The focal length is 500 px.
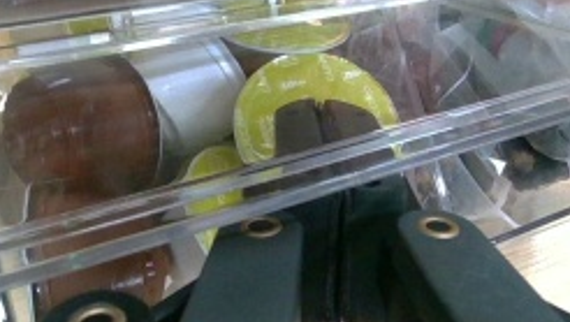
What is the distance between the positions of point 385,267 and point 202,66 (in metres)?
0.100

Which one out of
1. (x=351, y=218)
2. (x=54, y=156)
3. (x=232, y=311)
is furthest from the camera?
(x=54, y=156)

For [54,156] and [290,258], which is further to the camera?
[54,156]

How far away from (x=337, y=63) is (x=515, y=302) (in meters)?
0.113

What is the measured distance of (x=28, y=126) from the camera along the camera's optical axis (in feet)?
0.474

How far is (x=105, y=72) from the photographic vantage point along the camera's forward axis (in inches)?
6.15

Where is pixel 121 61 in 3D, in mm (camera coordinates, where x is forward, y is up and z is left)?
(160, 32, 52)

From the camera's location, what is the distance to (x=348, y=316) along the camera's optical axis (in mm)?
87

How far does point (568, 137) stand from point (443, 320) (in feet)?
0.576

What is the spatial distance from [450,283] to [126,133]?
117 mm

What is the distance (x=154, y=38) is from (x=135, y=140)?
3.3 cm

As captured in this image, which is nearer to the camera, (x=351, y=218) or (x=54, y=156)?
(x=351, y=218)

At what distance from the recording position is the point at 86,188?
0.493 ft

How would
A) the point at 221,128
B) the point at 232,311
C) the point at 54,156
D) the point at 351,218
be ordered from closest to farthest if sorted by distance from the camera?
the point at 232,311 < the point at 351,218 < the point at 54,156 < the point at 221,128

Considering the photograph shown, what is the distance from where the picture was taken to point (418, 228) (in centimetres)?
7.7

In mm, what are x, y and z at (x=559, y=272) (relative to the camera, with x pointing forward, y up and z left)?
(250, -56, -137)

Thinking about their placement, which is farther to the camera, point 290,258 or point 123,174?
point 123,174

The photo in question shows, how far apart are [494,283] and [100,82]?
0.129m

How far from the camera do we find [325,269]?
8.5cm

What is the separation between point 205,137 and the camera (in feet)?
0.552

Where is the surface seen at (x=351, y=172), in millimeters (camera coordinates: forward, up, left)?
(90, -2, -12)

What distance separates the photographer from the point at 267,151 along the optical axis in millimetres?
140

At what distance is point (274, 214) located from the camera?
83 mm
